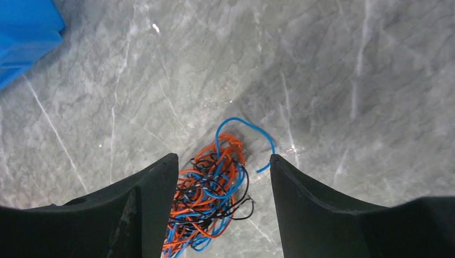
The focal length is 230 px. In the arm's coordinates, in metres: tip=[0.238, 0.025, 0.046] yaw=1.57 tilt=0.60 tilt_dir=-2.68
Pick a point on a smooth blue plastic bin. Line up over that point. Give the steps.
Smooth blue plastic bin: pixel (32, 23)
Where the gripper would land: (239, 135)
Error right in the image ≈ -0.137 m
Error up in the image ≈ 0.082 m
Image right, in the arm's axes = (cos(yaw), sin(yaw)) = (cos(1.57), sin(1.57)) = (0.001, 1.000)
Image up, in the arm's axes = (-sin(yaw), cos(yaw)) = (-1.000, 0.001)
Move = error right · image right + error up · image up = -0.137 · (0.001, 1.000) + 0.082 · (-1.000, 0.001) = (-0.082, -0.137) m
New position = tip + move = (0.238, 0.025) + (-0.082, -0.137) = (0.156, -0.112) m
Distance to move = √((-0.082)² + (-0.137)²) = 0.160 m
Already lined up (within 0.02 m)? 0.160 ≥ 0.02, so no
